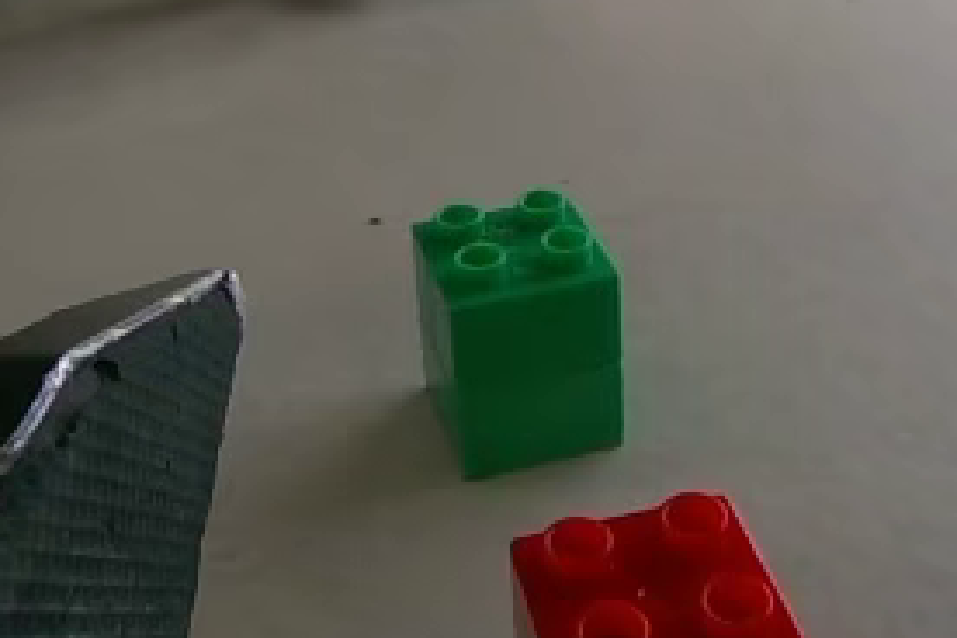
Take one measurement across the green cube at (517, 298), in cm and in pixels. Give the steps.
Actual size ≈ 4.7 cm
Opposite edges: (502, 211), (545, 460)
Apparent size = √((545 − 502)² + (460 − 211)²) = 253 px
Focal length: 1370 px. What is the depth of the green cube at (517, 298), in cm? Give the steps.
Distance from the camera = focal length × actual size / apparent size = 1370 × 4.7 / 253 = 25.5 cm
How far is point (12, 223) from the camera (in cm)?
33.4
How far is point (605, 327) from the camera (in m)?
0.242
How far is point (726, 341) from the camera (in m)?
0.278
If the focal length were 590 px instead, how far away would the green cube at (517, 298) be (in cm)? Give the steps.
Distance from the camera = focal length × actual size / apparent size = 590 × 4.7 / 253 = 11.0 cm
